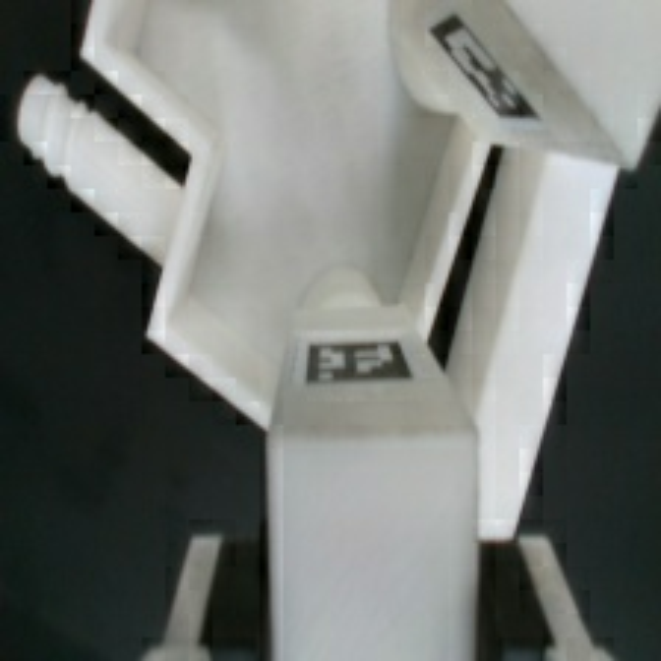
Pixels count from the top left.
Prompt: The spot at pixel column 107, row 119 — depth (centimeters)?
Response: Approximately 14.6 centimetres.

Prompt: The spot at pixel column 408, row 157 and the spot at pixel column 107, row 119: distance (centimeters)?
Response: It's about 9.5 centimetres.

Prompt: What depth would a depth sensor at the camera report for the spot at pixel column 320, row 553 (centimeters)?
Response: Roughly 6.6 centimetres from the viewpoint.

